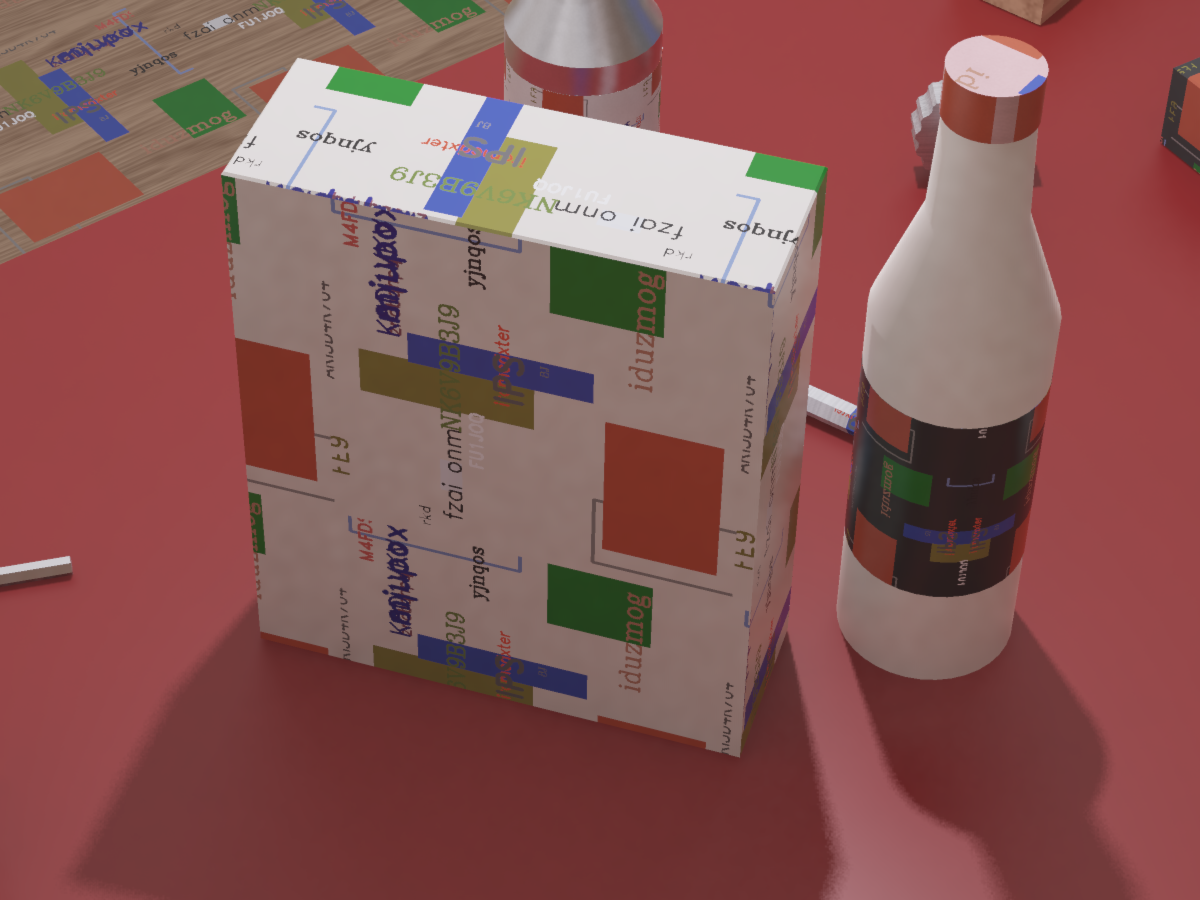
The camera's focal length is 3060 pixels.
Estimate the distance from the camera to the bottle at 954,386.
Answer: 93.3 cm
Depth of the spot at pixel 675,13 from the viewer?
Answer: 129.7 cm
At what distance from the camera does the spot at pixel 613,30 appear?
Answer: 112.0 cm
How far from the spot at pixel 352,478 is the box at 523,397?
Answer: 7.6 cm
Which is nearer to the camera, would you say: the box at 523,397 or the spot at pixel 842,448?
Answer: the box at 523,397
